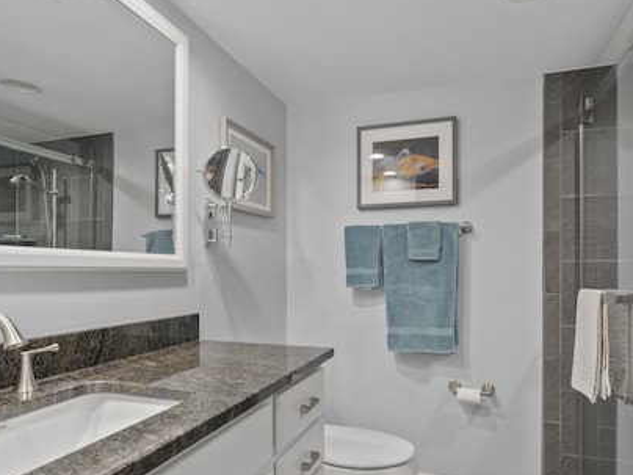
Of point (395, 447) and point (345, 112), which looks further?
point (345, 112)

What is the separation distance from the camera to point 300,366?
119 cm

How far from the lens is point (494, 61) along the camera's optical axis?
200cm

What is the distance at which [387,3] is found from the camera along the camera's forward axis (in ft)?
5.28

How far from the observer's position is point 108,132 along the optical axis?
1.34m

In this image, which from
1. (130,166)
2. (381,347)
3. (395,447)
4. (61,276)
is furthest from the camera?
(381,347)

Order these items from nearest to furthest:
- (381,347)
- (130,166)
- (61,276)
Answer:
(61,276) → (130,166) → (381,347)

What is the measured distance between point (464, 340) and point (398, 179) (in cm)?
90

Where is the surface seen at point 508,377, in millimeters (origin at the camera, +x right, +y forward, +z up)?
(954, 2015, -694)

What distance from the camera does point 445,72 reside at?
6.95ft

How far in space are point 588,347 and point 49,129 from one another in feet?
6.46

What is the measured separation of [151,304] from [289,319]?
1.09 meters

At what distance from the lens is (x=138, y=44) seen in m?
1.48

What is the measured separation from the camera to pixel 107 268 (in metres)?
1.28

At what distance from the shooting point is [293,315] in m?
2.44

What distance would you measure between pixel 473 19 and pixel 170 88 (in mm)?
1171

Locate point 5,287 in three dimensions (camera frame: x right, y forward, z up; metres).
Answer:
(-0.74, 1.05, -0.13)

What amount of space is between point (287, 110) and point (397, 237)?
992mm

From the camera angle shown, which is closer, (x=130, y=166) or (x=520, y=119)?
(x=130, y=166)

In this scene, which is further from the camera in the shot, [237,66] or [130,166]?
[237,66]

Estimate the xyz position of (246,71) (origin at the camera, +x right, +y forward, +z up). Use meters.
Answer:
(-0.33, 2.13, 0.78)

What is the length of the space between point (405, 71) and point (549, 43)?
2.03ft

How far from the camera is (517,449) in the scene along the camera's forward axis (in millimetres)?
1966
